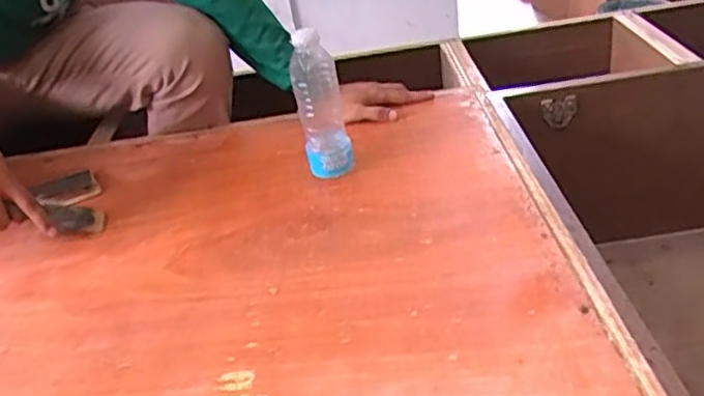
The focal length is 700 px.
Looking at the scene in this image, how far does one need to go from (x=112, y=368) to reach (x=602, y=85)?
0.767 metres

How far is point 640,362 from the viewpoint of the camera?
0.547 metres

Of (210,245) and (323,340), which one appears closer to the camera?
(323,340)

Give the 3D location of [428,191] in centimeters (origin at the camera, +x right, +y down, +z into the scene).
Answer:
(8.6, -0.8, 78.4)

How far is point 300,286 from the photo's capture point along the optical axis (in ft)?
2.239

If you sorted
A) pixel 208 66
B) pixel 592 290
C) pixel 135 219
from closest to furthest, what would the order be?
pixel 592 290 → pixel 135 219 → pixel 208 66

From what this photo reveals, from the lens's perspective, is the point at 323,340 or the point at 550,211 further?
the point at 550,211

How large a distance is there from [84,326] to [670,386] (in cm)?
52.2

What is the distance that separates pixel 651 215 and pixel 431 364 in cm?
71.3

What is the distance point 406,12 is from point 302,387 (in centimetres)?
137.3

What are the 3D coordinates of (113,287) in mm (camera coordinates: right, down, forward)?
(-250, 94, 729)

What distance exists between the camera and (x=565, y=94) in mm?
1006

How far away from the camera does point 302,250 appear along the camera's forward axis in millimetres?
728

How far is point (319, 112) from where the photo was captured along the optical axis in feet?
2.689

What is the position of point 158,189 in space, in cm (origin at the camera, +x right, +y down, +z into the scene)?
(-24.9, -1.1, 89.8)

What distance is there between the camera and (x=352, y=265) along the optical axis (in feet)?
2.288

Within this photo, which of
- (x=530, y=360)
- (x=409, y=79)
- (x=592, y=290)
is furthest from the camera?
(x=409, y=79)

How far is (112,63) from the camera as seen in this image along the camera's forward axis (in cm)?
100.0

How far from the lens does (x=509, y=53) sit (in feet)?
3.936

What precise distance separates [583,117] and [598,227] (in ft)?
0.678

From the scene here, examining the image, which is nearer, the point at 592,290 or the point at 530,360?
the point at 530,360

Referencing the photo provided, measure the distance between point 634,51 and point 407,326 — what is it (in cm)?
74.9

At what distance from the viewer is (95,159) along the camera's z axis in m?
0.968
